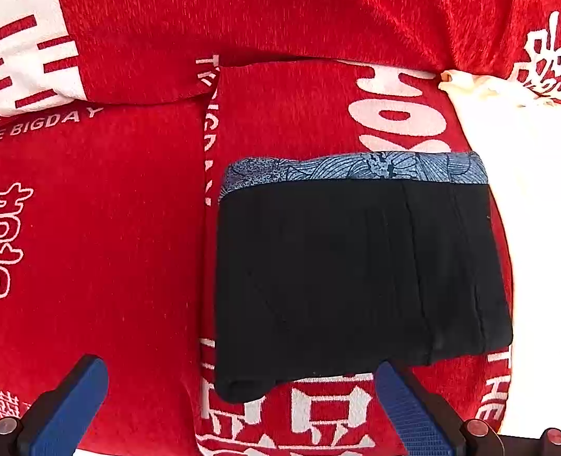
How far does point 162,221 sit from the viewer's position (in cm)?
34.8

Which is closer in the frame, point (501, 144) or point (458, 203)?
point (458, 203)

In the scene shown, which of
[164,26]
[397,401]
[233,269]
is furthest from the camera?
[164,26]

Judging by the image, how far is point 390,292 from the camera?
245 millimetres

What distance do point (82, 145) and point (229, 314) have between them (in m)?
0.32

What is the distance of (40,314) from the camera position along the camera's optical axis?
0.29 meters

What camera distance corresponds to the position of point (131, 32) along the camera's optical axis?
326 millimetres

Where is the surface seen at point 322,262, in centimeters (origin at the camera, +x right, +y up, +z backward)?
(3.4, -2.7, -25.4)

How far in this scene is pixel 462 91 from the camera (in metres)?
0.40

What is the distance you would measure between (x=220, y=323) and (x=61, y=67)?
397 millimetres

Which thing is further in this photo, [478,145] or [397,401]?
[478,145]

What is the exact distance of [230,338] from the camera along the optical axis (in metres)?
0.24

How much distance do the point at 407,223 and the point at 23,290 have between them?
43.0 centimetres

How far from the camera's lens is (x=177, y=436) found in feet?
0.94

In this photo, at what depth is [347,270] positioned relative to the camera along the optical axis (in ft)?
0.82

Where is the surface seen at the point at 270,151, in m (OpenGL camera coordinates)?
(-0.011, 0.091, -0.375)

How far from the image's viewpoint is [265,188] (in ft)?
0.90

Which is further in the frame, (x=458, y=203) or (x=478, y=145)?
(x=478, y=145)

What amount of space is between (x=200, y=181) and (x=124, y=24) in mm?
236

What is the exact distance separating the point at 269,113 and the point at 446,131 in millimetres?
239

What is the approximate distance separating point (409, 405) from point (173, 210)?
32.6 cm

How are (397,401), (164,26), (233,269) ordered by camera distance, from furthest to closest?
(164,26) → (233,269) → (397,401)

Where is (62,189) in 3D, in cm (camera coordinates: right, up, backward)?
(-27.7, 5.7, -34.5)
